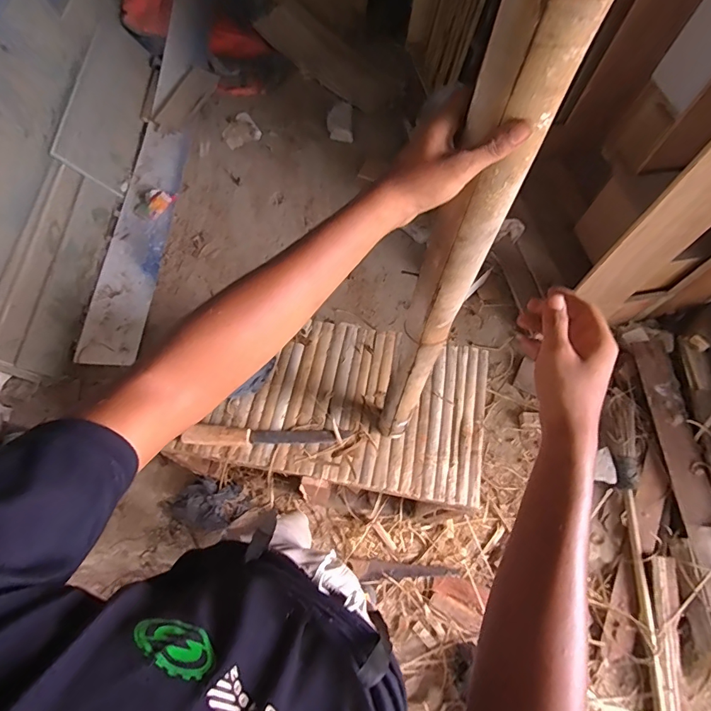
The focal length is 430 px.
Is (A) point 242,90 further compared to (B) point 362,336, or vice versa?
(A) point 242,90

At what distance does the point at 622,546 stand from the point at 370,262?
130.0 centimetres

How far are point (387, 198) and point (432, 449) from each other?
0.765 meters

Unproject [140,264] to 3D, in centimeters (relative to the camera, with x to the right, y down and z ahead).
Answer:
(-87.1, -36.8, 173.9)

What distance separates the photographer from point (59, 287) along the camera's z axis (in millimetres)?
1602

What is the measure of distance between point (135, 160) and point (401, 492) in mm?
1852

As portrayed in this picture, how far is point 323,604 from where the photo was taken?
48.0 centimetres

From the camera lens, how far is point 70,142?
1.732 m

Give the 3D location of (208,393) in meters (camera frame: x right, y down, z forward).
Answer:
(-0.122, 0.032, 0.358)

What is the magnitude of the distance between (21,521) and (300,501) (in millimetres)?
1209

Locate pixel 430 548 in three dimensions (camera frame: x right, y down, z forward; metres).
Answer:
(0.234, 0.604, 1.349)

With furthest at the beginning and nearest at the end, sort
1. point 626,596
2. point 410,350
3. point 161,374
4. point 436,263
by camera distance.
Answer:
1. point 626,596
2. point 410,350
3. point 436,263
4. point 161,374

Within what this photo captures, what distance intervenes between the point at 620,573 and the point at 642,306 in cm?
91.8

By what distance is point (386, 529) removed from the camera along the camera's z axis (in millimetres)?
1357

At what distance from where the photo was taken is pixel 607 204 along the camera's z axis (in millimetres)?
1639

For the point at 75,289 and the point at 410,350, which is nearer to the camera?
the point at 410,350

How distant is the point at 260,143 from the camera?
2020 mm

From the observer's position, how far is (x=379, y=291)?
5.636ft

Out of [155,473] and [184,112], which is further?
[184,112]

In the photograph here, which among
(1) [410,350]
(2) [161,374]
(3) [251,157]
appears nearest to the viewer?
(2) [161,374]

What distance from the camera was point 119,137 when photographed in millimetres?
1906

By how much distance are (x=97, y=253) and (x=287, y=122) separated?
1.107m

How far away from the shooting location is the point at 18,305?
4.855ft
